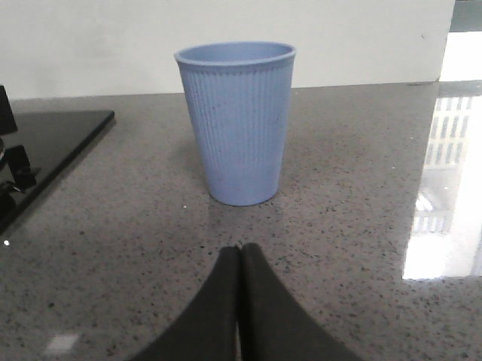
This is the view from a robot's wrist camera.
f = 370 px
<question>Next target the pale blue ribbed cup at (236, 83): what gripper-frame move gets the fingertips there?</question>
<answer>Looks like 3 millimetres to the left, 44 millimetres up and 127 millimetres forward.</answer>
